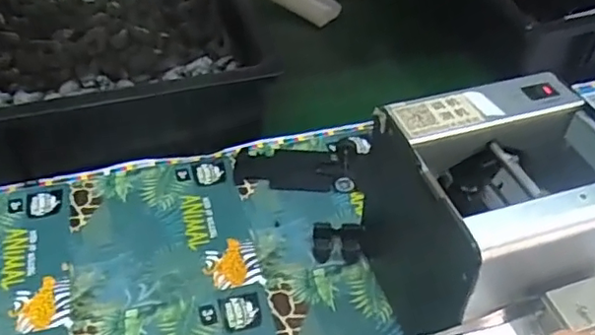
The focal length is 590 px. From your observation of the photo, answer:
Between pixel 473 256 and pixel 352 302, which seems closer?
pixel 473 256

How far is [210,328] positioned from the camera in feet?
1.364

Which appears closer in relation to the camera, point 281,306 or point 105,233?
point 281,306

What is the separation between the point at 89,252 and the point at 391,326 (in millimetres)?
240

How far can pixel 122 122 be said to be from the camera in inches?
22.05

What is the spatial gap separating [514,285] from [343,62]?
427 millimetres

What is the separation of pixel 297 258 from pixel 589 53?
37.5 centimetres

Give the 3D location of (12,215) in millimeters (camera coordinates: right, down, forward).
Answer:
(-237, 40, 488)

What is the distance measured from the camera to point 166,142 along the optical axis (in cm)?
58.0

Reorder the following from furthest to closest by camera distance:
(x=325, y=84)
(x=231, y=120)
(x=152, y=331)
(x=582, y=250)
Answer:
(x=325, y=84), (x=231, y=120), (x=152, y=331), (x=582, y=250)

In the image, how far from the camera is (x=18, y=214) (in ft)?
1.606

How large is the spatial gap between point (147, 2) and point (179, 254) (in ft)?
1.064

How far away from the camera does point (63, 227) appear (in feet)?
1.581

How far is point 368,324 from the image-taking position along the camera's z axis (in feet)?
1.378

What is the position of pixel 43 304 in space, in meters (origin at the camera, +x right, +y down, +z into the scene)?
(-0.186, 0.101, 0.430)

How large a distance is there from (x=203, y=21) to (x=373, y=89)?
0.702 ft

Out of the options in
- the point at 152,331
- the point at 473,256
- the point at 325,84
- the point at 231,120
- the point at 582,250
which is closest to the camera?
the point at 473,256

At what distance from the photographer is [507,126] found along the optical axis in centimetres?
36.1

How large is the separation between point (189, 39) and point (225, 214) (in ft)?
0.676

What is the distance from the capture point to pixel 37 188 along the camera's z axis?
1.677 feet

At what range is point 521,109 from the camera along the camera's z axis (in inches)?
14.19

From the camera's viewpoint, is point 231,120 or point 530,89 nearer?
point 530,89

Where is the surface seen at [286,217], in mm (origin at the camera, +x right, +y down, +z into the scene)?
(-9, 41, 490)
